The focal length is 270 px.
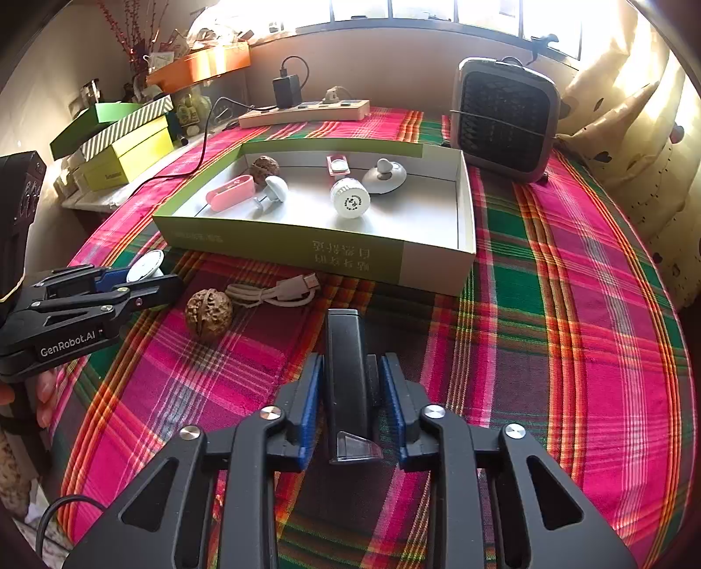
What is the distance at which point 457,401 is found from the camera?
0.113 m

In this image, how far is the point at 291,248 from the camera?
157 millimetres

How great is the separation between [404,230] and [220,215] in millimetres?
163

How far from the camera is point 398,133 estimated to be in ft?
1.095

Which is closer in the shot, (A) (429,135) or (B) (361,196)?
(B) (361,196)

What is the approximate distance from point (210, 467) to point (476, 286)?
0.533 ft

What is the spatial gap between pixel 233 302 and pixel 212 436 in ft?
0.333

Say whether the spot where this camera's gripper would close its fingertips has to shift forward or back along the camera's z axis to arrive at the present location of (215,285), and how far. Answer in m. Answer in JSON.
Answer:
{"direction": "forward", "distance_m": 0.040}

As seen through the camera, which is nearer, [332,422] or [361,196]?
[332,422]

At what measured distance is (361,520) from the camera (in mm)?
83

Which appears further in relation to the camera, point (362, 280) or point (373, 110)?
point (373, 110)

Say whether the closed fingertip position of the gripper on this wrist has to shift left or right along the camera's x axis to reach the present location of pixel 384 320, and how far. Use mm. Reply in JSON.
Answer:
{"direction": "right", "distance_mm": 19}

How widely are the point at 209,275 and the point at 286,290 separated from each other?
2.84 inches

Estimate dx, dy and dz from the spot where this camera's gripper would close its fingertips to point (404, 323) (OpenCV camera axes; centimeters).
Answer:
(2.9, -2.1, 1.3)

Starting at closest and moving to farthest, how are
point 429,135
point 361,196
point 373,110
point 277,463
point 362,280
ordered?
point 277,463 → point 362,280 → point 361,196 → point 429,135 → point 373,110

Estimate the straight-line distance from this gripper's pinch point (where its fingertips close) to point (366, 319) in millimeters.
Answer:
29

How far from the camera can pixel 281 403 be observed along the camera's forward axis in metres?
0.085

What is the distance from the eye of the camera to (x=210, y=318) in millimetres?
132

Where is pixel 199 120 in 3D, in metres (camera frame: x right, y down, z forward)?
(-0.361, -0.420, 0.480)

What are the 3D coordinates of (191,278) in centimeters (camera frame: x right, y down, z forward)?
(-11.6, -1.1, 17.6)

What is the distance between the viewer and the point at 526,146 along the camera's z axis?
0.200 metres

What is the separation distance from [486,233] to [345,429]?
0.173 meters

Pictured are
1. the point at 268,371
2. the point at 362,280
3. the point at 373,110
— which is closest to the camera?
the point at 268,371

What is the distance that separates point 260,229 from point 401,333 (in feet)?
0.328

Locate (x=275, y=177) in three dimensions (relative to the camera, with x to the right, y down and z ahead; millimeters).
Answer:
(-61, -98, 207)

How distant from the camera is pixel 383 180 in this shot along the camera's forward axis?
0.204 metres

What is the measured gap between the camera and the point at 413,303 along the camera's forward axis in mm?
150
